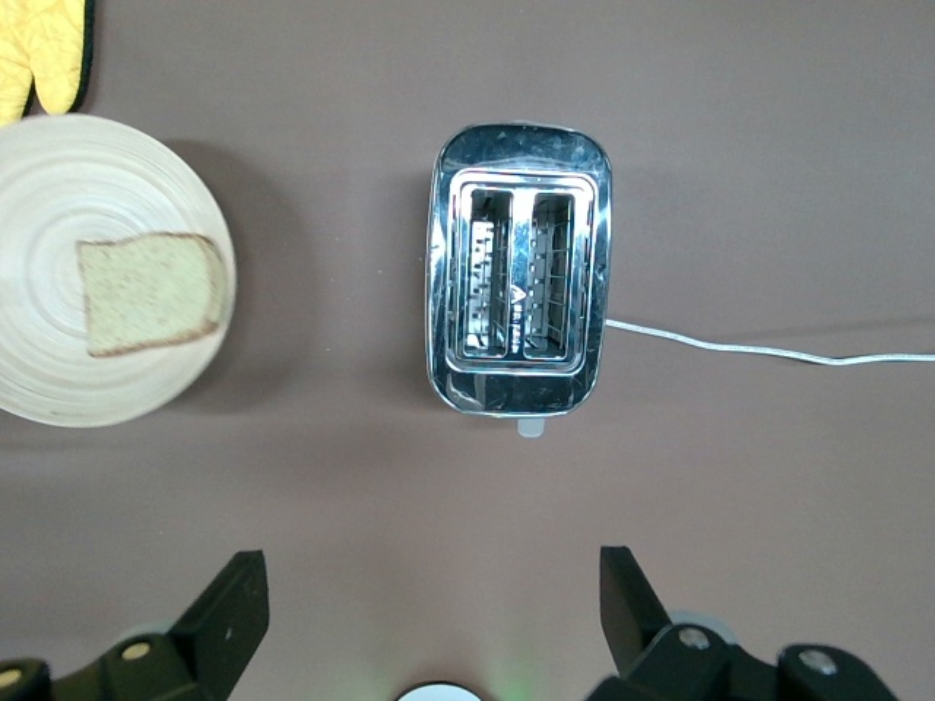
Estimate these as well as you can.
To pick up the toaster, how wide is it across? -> Roughly 15.2 cm.
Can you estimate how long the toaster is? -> 24.6 cm, roughly.
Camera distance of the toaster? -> 47.8 cm from the camera.
